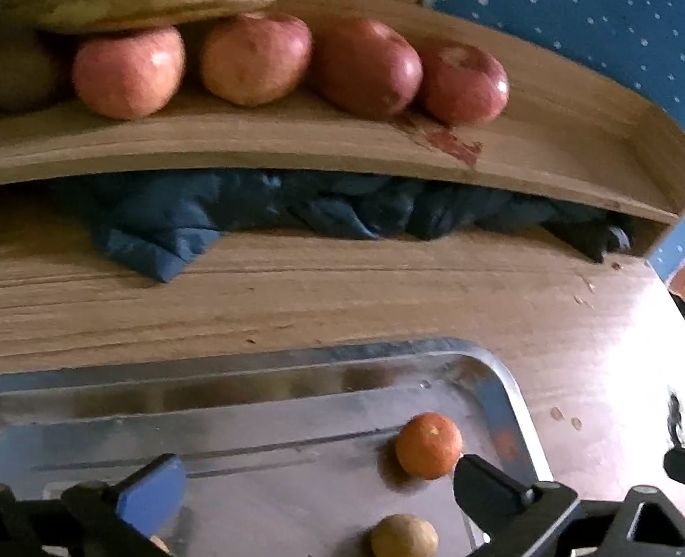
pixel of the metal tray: x=217, y=370
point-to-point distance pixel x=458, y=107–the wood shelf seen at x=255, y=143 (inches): 5.6
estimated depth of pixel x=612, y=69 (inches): 14.2
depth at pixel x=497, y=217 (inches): 13.5
